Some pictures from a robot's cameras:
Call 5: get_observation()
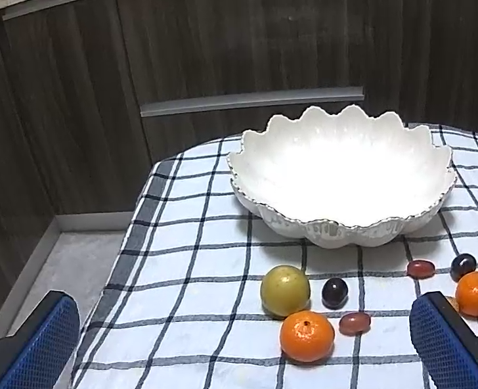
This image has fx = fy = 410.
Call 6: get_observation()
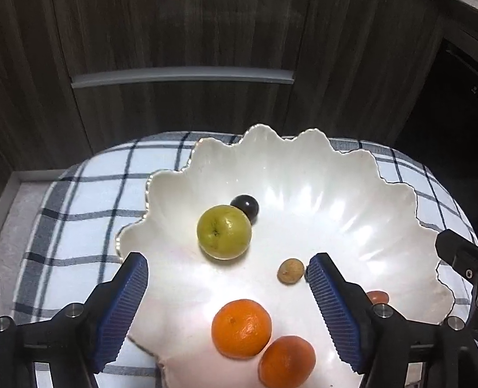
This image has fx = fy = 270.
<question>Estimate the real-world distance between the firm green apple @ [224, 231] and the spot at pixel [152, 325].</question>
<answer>roughly 9.3 cm</answer>
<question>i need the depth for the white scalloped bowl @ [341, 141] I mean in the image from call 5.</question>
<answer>roughly 58.5 cm</answer>
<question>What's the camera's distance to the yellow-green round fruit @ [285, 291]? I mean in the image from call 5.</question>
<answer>roughly 35.5 cm</answer>
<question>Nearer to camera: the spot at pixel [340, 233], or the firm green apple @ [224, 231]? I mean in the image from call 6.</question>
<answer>the firm green apple @ [224, 231]</answer>
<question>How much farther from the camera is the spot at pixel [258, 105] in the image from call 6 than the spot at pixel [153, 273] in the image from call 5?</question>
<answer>26.6 cm</answer>
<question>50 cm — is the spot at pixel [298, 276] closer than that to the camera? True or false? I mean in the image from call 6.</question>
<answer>true</answer>
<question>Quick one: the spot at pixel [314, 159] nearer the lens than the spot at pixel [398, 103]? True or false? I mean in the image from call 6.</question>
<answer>true</answer>
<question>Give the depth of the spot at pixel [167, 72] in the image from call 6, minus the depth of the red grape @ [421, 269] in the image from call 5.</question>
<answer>21.8 cm</answer>
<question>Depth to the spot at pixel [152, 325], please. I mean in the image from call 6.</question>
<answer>roughly 16.8 cm</answer>
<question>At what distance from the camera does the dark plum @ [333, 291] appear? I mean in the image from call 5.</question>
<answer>roughly 36.8 cm</answer>
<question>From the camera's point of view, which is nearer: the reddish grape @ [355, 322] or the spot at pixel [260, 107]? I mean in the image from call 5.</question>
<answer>the reddish grape @ [355, 322]</answer>
